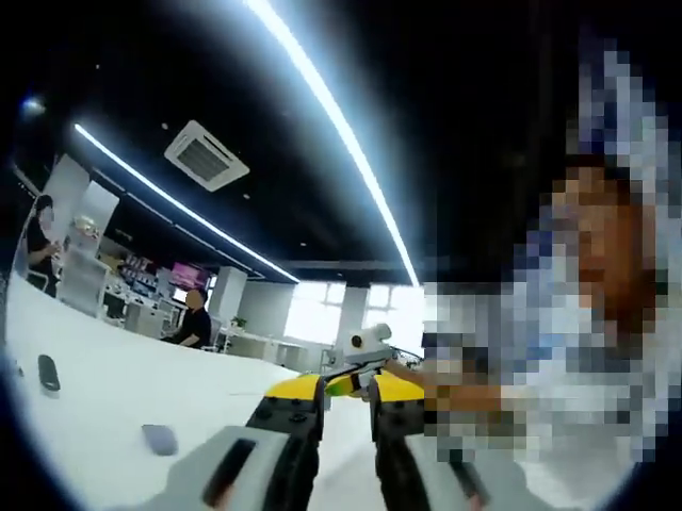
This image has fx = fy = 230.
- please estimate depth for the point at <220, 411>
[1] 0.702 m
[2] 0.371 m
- 2
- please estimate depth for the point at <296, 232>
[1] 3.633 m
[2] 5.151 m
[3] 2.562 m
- 1
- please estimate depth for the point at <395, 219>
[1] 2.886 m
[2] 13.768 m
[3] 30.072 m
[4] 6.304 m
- 1
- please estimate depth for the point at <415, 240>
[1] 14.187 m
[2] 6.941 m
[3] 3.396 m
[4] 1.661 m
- 3
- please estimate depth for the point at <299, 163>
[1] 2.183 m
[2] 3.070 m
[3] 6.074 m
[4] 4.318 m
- 1
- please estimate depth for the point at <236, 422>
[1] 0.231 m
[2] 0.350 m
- 2
